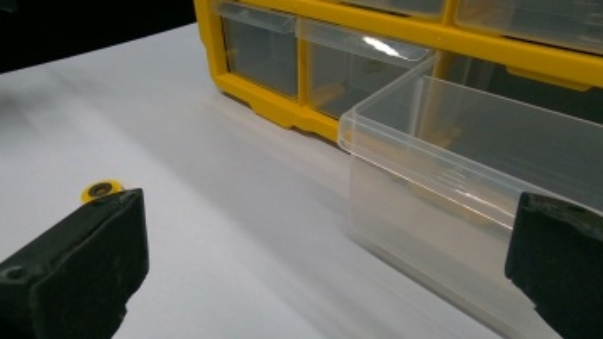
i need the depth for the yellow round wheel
29.2 centimeters.

